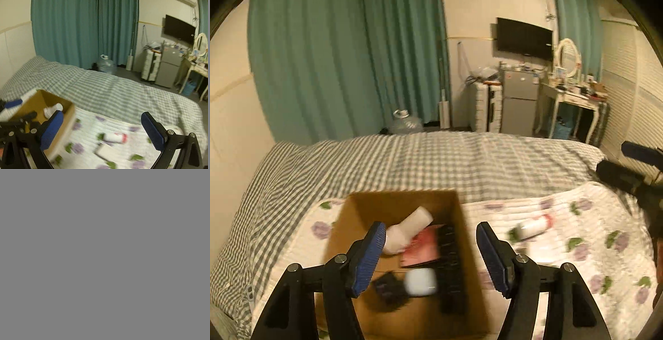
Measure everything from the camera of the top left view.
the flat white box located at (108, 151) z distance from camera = 24.9 centimetres
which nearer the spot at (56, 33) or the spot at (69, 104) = the spot at (69, 104)
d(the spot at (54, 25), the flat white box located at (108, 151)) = 140.0 centimetres
